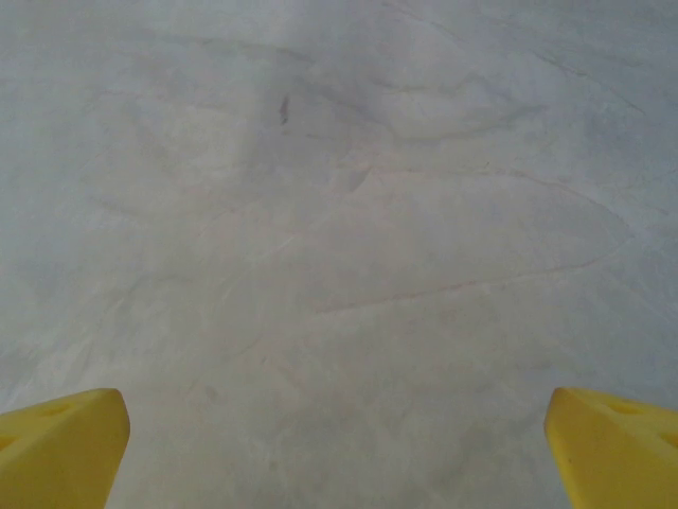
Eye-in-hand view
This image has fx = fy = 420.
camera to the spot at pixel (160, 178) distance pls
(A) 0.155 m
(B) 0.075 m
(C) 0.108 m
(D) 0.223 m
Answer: A
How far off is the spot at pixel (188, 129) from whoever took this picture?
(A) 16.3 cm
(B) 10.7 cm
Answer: A
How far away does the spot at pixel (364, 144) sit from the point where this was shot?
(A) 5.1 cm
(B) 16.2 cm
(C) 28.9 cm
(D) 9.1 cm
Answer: B
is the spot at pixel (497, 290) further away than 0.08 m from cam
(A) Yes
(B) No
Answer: A
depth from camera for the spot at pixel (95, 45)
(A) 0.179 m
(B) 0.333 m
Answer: A
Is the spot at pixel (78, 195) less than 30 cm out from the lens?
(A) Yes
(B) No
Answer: A
